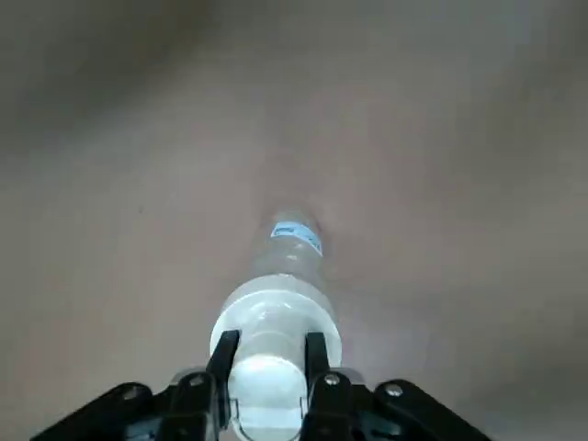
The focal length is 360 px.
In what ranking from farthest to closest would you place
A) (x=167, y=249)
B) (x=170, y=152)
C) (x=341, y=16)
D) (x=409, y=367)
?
1. (x=409, y=367)
2. (x=167, y=249)
3. (x=170, y=152)
4. (x=341, y=16)

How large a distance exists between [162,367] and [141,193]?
0.691 ft

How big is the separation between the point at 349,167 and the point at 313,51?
118 millimetres

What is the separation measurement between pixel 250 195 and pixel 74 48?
0.223m

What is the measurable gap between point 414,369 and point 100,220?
1.307 feet

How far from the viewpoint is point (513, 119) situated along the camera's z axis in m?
0.357

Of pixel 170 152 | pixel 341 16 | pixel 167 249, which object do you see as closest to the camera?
pixel 341 16

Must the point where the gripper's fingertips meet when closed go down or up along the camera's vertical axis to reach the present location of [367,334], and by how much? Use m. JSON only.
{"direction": "down", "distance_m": 0.077}

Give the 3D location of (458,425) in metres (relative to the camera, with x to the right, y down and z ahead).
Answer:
(0.040, 0.050, 0.087)

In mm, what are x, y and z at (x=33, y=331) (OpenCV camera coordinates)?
(-309, 129, 416)

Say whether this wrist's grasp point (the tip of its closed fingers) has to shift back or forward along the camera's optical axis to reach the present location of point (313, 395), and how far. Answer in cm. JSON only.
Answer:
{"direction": "back", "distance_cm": 5.4}

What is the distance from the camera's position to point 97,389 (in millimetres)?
433

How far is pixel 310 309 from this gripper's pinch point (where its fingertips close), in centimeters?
2.2

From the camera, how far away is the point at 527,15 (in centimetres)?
33.5

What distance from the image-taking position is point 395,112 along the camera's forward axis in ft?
1.170

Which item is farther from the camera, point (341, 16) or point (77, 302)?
point (77, 302)

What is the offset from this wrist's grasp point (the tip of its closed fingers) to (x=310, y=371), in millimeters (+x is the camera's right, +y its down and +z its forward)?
(14, -5, -37)

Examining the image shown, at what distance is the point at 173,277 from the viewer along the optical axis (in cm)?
39.9

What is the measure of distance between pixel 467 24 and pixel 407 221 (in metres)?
0.199

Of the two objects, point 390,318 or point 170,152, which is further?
point 390,318

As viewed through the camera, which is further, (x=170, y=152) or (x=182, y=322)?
(x=182, y=322)

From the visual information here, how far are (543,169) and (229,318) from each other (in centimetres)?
36.8

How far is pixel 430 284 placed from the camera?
0.398 metres

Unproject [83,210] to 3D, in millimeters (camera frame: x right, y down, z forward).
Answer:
(-230, -12, 383)

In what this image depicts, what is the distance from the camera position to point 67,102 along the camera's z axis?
358mm

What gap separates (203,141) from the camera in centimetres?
36.5

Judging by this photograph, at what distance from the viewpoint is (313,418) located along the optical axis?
84 mm
